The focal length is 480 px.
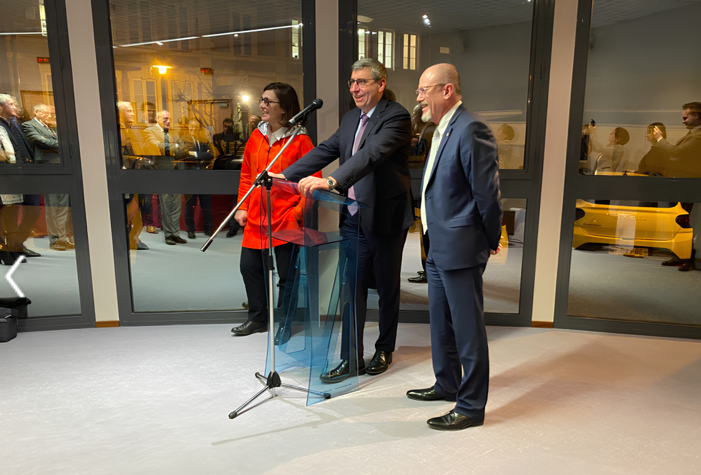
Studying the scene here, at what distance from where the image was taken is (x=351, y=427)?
88.3 inches

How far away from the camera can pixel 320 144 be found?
2825mm

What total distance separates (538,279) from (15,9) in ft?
13.3

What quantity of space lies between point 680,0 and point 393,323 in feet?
9.41

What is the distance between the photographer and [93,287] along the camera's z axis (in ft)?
11.6

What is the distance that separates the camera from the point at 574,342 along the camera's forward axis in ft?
10.8

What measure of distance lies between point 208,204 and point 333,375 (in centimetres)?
169

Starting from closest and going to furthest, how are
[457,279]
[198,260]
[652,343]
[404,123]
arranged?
[457,279], [404,123], [652,343], [198,260]

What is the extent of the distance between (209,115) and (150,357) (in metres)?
1.73

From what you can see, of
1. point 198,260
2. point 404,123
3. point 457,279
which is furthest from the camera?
point 198,260

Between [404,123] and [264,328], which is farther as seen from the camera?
[264,328]

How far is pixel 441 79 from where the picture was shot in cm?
214

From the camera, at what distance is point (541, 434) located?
219cm

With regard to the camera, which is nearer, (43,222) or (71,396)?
(71,396)

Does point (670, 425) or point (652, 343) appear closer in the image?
point (670, 425)

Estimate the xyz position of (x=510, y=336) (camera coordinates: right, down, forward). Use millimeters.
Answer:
(1138, 707, 3423)

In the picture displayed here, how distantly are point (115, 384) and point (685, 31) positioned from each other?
422cm

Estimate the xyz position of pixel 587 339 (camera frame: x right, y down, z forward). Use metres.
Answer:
(1.66, 0.72, 3.37)

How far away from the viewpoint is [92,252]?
11.5 feet

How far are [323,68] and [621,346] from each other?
110 inches

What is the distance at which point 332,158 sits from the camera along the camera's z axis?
2836 mm

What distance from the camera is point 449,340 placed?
7.86ft

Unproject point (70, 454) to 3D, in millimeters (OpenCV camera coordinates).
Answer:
(-1177, 909, 2036)
